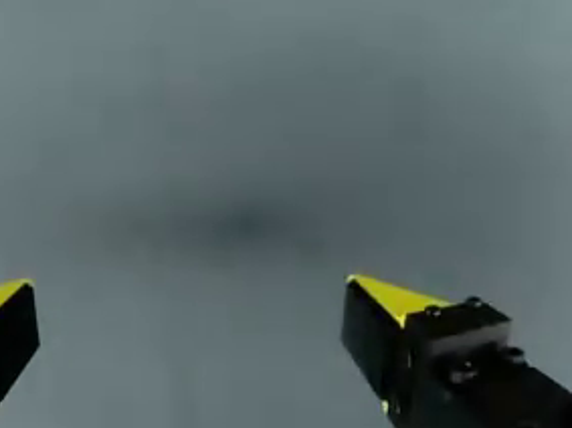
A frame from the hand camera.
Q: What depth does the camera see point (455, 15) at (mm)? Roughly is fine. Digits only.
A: 210
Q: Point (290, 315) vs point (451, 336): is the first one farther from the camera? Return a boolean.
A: True
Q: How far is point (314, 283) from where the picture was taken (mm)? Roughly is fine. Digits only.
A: 231
